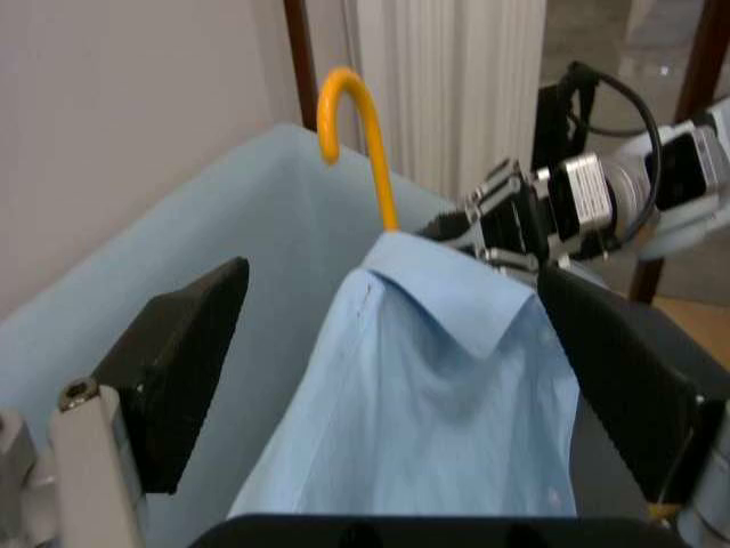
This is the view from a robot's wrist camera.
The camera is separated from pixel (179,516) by 53.7 cm.
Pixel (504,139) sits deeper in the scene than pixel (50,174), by 48.2 cm.
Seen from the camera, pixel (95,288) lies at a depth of 45.0 cm.
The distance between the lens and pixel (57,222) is 48.2 cm.
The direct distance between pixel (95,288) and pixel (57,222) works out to 10.3 cm.
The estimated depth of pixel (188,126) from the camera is 65.7 cm.
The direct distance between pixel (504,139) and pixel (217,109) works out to 69.8 cm.
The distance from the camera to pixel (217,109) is 71.3 cm.
